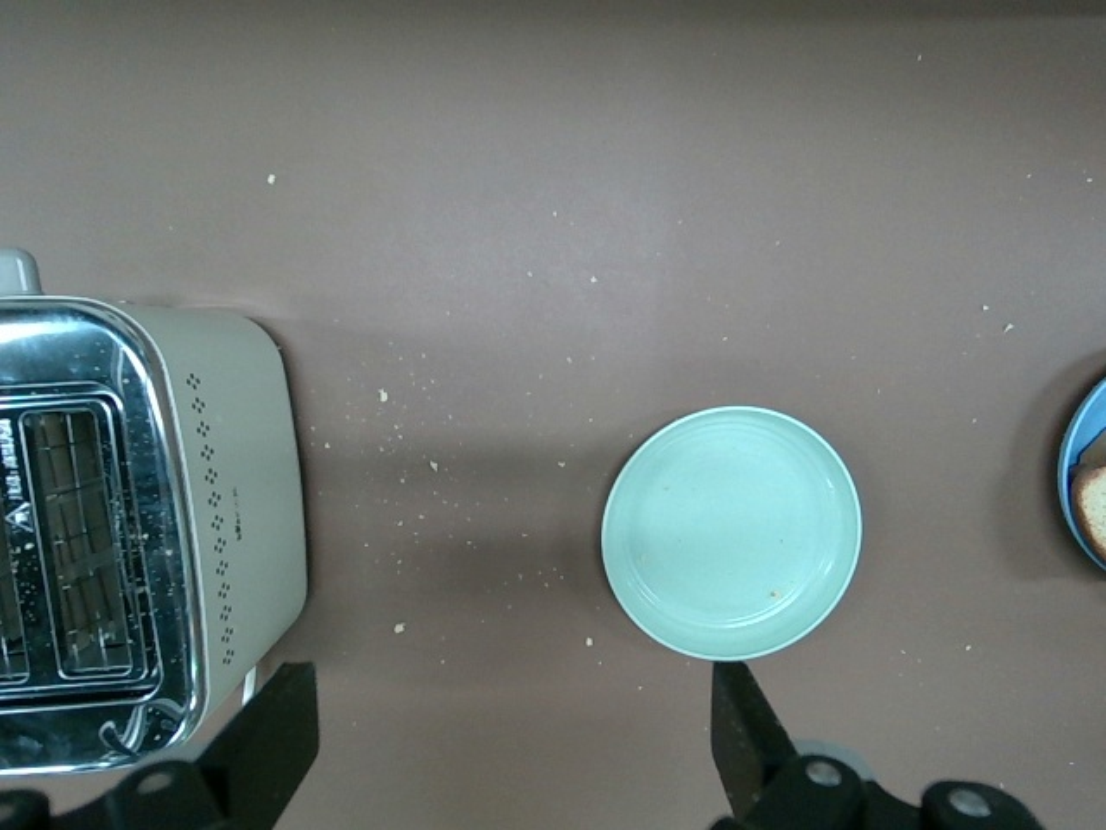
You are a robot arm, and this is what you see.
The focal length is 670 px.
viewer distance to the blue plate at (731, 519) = 20.6 inches.
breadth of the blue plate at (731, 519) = 7.8 inches.
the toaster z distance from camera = 13.1 inches.
